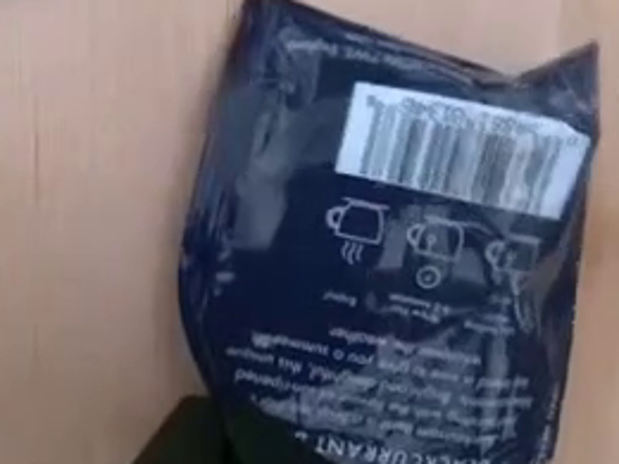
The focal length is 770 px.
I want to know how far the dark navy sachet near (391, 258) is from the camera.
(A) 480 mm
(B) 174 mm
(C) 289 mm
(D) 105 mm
D
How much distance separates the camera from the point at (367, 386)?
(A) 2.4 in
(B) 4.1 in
B
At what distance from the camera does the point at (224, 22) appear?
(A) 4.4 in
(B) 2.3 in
A
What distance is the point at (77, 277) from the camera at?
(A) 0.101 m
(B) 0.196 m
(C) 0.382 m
A
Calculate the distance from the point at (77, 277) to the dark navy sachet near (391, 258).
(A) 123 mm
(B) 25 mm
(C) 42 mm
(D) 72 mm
C
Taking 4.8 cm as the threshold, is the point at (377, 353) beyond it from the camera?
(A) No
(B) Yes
B
